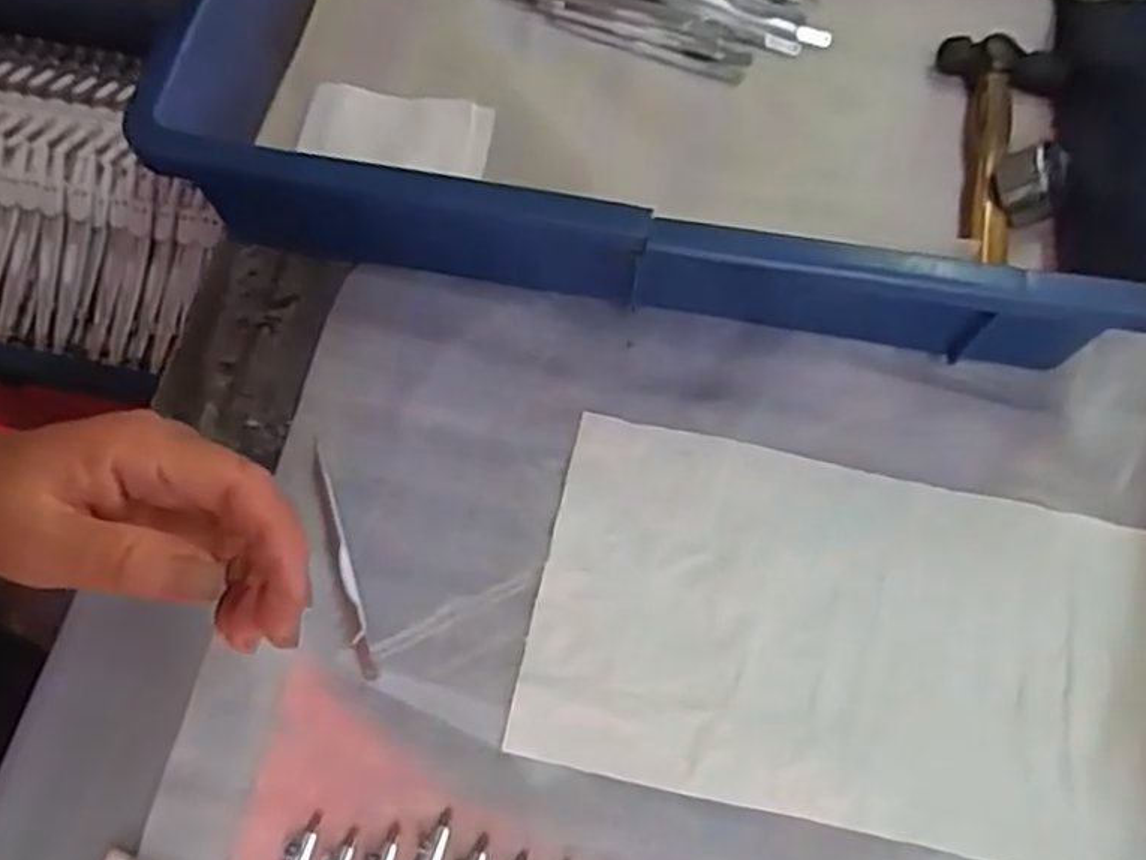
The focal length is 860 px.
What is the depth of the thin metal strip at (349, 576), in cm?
36.4
